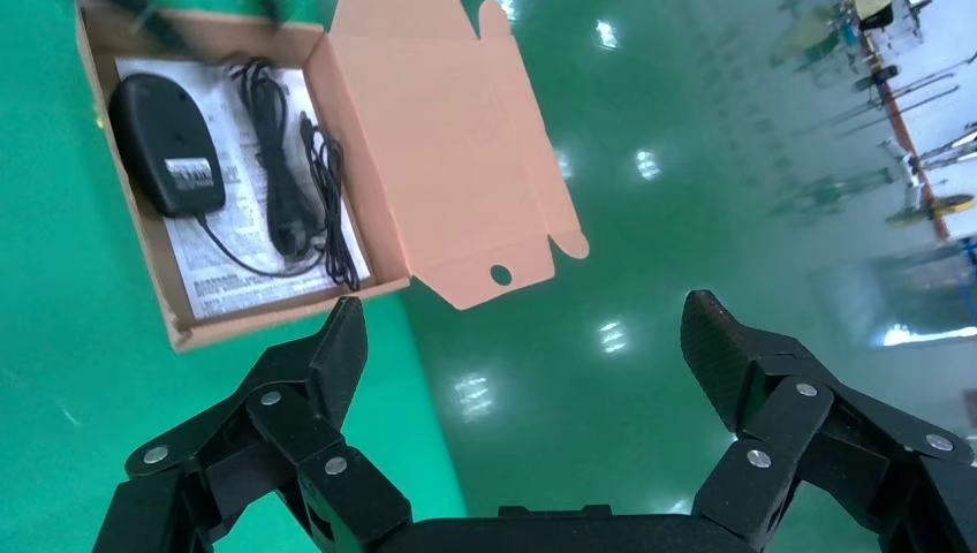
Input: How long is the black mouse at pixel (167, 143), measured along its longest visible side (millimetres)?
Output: 112 millimetres
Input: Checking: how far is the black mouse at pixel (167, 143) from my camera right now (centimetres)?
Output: 36.8 centimetres
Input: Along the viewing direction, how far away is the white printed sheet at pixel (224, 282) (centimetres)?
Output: 38.6 centimetres
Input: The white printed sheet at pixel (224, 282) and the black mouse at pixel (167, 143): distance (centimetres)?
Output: 11.0 centimetres
